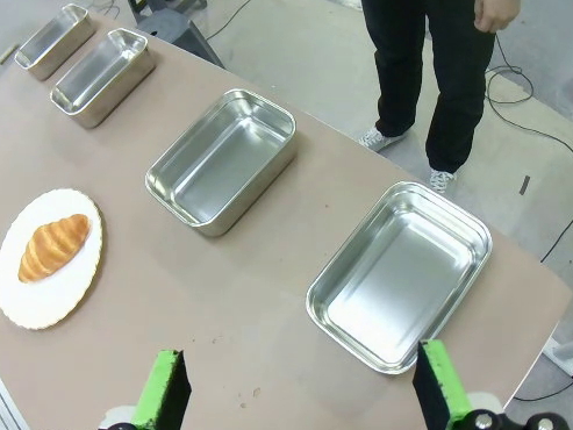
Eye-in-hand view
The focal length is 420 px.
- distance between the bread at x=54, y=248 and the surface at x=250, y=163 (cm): 30.0
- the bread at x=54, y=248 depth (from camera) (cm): 52.3
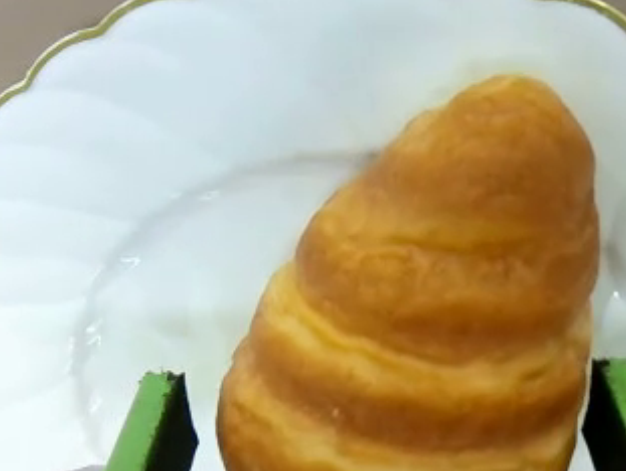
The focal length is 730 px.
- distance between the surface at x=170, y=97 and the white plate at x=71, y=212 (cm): 3.5
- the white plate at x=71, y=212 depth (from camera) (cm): 14.5
